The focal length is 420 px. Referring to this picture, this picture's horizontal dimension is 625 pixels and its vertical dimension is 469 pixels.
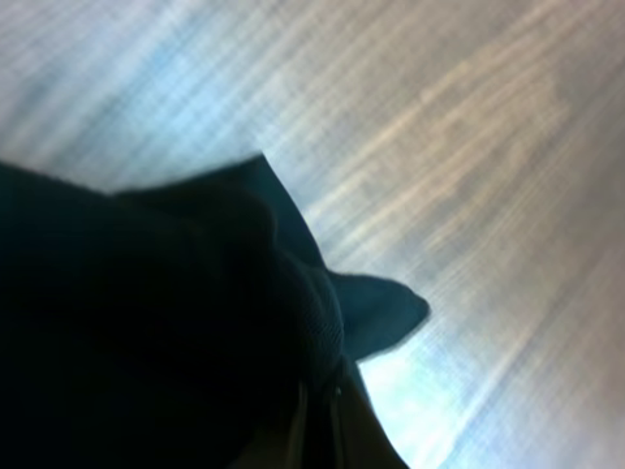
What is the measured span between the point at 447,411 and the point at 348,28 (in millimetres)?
234

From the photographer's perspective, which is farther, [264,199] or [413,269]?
[413,269]

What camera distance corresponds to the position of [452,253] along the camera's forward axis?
0.831 ft

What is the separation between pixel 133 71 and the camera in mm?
197

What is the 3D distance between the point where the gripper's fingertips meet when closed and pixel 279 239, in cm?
13.0

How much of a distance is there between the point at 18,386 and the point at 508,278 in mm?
272

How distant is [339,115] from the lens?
22.6 centimetres

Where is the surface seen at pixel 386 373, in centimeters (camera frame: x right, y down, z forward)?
(4.4, 8.2, 24.9)

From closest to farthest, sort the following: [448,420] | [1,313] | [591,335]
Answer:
[1,313] → [448,420] → [591,335]

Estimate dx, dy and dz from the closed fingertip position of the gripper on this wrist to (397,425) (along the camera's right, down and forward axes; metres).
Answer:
(0.050, 0.082, 0.159)

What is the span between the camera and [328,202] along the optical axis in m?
0.23

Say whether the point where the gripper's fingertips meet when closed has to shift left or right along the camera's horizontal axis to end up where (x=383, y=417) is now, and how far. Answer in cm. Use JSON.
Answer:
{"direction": "right", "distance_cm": 4.1}

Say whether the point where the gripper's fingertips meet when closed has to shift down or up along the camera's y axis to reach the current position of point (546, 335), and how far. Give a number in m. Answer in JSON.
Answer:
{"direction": "down", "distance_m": 0.034}

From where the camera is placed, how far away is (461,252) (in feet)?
0.84

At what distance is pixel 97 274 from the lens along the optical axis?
19.4 cm

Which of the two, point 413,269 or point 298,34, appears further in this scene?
point 413,269

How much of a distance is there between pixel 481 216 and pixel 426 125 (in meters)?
0.07

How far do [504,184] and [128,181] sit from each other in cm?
21.4

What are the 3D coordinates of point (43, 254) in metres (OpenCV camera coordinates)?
(-0.118, 0.009, 0.188)

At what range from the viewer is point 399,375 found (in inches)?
9.89

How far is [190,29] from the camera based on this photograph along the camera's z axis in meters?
0.20

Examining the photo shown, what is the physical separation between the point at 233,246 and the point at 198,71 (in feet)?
0.28

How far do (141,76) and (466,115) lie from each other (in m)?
0.18

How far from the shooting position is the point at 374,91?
0.755 ft

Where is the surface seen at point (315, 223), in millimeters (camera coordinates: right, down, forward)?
(2, -6, 228)

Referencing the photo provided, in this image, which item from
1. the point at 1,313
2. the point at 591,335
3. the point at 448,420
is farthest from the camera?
the point at 591,335

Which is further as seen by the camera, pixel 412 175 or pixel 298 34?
pixel 412 175
